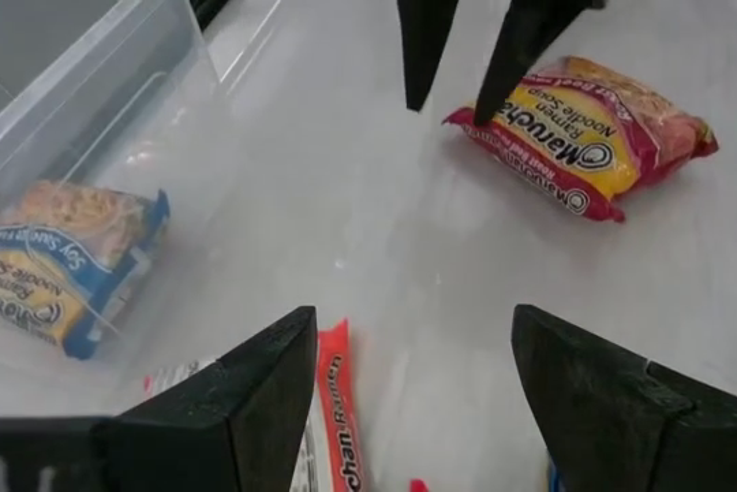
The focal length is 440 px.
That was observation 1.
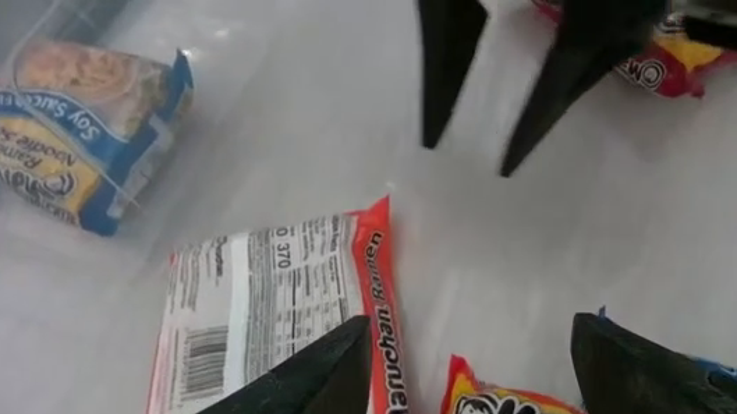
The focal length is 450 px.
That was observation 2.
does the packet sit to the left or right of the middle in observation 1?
Right
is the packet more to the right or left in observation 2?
Left
